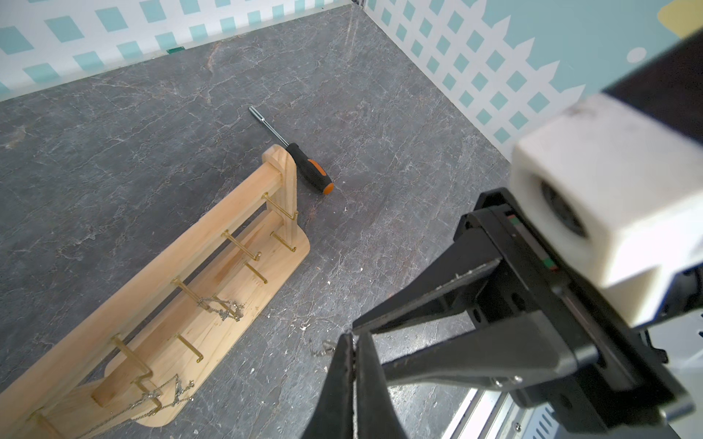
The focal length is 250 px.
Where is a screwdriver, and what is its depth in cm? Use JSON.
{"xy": [313, 172], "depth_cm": 38.8}
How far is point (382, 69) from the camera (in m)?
0.564
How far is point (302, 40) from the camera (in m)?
0.534
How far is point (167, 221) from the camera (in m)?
0.332
